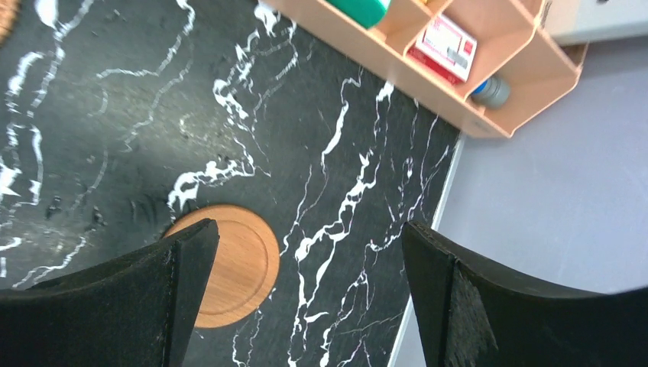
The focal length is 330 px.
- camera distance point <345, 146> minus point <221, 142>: 5.2 centimetres
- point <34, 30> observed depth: 17.9 centimetres
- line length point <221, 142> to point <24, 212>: 11.8 centimetres
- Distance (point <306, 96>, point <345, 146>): 5.4 centimetres
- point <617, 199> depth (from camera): 26.7 centimetres
